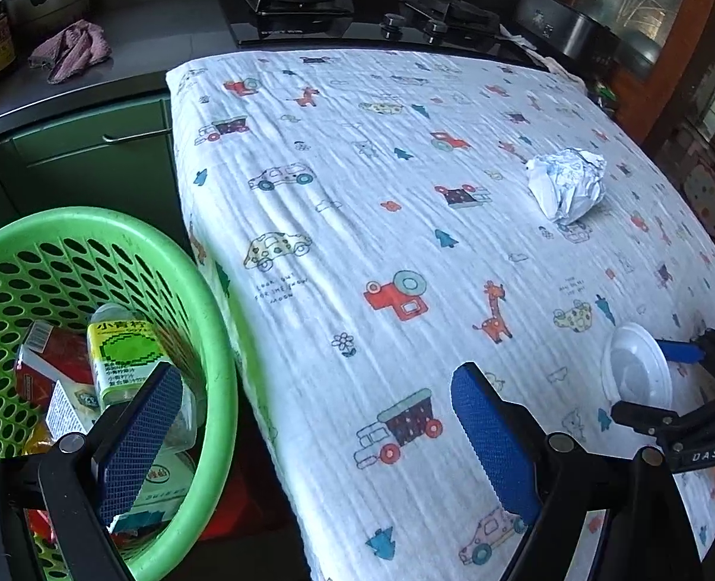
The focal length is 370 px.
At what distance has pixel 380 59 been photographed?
0.45 meters

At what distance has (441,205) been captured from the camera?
29.1 cm

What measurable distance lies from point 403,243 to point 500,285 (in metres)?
0.08

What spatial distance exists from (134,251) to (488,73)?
1.924 feet

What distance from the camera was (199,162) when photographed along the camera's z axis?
0.27 m

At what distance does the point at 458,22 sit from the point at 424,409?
0.89m

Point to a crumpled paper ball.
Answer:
(568, 183)

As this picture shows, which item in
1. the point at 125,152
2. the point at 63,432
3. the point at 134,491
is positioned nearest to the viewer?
the point at 134,491

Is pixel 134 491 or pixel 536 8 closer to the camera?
pixel 134 491

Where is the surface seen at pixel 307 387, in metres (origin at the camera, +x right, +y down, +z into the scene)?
(-0.026, 0.053, 0.192)

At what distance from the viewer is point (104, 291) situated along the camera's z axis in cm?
25.7

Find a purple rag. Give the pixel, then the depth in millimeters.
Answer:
[73, 48], 342 millimeters

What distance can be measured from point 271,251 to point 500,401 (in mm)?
178

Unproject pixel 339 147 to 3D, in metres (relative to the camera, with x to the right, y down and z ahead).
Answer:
(-0.015, -0.126, 0.307)

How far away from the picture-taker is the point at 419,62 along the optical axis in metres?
0.47

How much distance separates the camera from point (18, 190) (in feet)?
1.26

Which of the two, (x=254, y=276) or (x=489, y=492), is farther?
(x=254, y=276)

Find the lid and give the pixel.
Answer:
(636, 368)

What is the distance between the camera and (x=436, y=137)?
348 mm

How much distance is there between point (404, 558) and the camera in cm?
15.1
